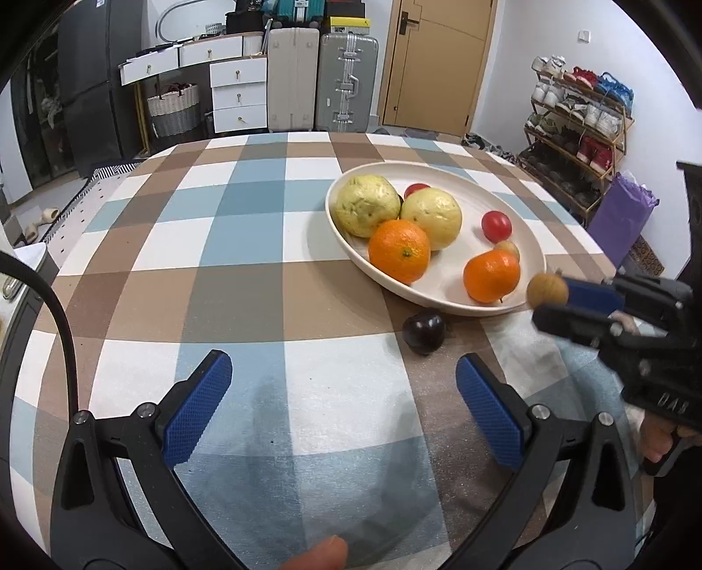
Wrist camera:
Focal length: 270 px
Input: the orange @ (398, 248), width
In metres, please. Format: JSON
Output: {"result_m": 0.040}
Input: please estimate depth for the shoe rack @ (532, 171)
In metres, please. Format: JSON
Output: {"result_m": 1.571}
